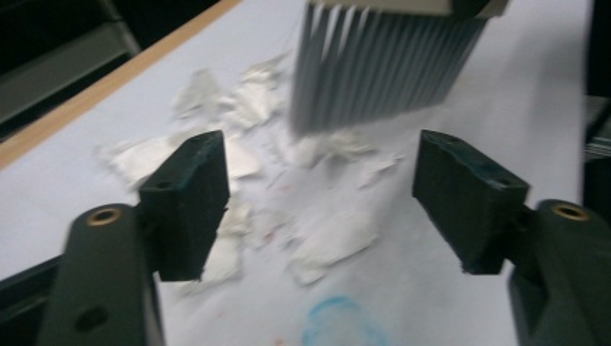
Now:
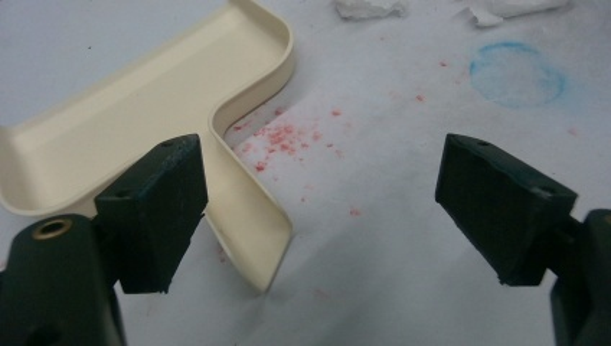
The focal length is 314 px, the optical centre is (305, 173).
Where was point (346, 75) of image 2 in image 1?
out of view
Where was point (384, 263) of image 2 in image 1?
out of view
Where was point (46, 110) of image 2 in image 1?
out of view
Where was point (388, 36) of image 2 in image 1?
[226, 311]
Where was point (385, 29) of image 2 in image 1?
[222, 301]
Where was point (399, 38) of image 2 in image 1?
[236, 311]
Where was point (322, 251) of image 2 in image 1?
out of view
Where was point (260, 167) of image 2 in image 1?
out of view
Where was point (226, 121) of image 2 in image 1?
out of view
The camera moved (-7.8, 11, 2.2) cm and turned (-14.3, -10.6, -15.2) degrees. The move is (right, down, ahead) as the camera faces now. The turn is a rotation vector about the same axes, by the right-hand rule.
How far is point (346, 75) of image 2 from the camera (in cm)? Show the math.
In image 1: out of view, so can't triangulate
Depth by eye: about 18.4 cm
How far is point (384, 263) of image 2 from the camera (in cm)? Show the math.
In image 1: out of view, so can't triangulate
Depth by eye: about 12.9 cm
